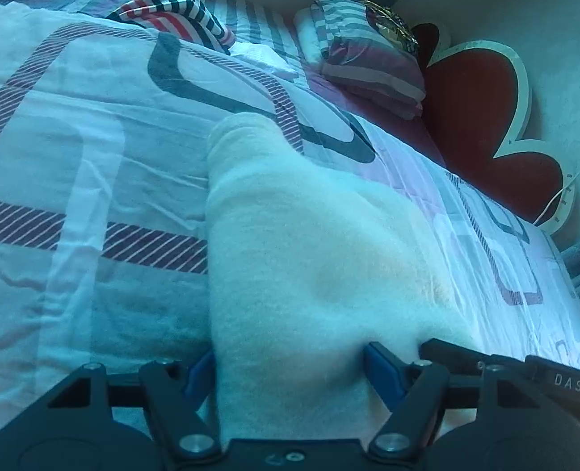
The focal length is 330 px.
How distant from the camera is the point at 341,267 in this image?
6.32 inches

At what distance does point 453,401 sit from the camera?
0.082 metres

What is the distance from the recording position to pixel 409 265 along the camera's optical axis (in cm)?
19.9

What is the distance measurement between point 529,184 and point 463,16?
1114 mm

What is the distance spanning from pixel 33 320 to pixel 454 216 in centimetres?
45.4

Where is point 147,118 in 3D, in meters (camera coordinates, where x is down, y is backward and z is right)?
(-0.083, -0.208, -0.099)

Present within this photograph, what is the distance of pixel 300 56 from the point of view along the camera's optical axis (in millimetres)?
1197

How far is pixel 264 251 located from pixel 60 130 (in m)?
0.153

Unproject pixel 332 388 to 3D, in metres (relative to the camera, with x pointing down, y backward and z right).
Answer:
(0.063, -0.127, 0.018)

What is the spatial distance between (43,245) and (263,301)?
0.364 feet

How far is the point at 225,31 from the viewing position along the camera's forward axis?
0.697 metres

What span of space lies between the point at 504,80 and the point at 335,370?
1517mm

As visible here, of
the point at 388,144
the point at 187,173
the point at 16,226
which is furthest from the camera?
the point at 388,144

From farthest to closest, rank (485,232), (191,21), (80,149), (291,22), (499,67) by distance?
(291,22), (499,67), (191,21), (485,232), (80,149)

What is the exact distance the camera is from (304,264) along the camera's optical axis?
5.88 inches

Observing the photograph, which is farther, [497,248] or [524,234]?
[524,234]

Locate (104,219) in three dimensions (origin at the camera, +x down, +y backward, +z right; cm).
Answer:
(-1.0, -15.4, -9.6)

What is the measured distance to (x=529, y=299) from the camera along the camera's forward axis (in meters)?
0.451

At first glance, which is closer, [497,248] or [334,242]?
[334,242]

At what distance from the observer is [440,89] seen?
4.577 feet

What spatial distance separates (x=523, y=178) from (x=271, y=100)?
45.24 inches

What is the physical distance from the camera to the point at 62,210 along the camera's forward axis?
5.61 inches

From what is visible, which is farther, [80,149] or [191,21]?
[191,21]
